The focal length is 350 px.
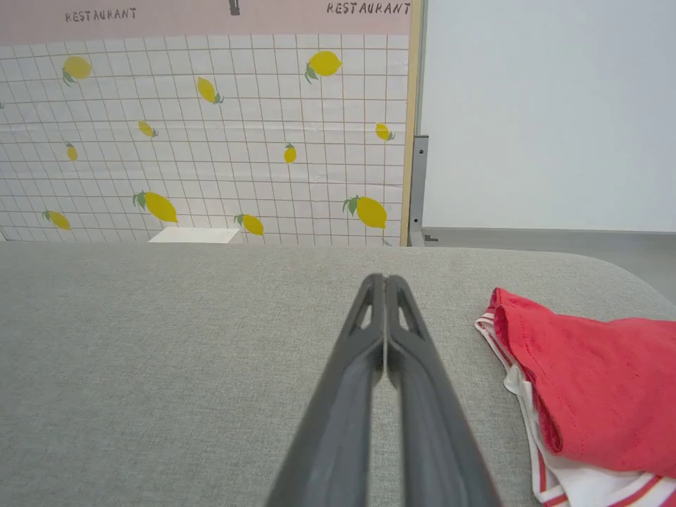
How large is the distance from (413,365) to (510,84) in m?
1.001

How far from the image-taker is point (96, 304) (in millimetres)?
353

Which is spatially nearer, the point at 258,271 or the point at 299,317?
the point at 299,317

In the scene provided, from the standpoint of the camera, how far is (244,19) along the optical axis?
748mm

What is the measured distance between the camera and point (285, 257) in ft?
1.412

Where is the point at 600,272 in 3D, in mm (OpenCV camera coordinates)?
(311, 23, 383)

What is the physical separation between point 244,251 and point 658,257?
1.278 meters

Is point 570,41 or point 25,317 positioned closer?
point 25,317

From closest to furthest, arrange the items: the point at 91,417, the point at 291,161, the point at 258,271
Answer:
1. the point at 91,417
2. the point at 258,271
3. the point at 291,161

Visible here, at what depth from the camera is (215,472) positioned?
20.9 centimetres

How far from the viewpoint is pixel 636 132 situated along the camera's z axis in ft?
2.833

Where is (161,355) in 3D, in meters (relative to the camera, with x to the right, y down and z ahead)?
(-0.139, 0.081, 0.289)

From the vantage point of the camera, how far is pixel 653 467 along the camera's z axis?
164mm

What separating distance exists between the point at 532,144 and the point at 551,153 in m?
0.062

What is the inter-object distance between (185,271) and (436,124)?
2.550 feet

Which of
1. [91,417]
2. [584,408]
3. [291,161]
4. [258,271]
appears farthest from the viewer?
[291,161]

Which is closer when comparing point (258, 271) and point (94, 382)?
point (94, 382)

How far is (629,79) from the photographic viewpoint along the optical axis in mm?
805

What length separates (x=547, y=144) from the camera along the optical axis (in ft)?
2.988

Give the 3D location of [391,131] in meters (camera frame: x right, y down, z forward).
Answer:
(0.128, -0.290, 0.817)

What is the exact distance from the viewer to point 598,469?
0.570 ft

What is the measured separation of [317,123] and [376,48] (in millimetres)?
207

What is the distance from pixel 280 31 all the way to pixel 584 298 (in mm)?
765
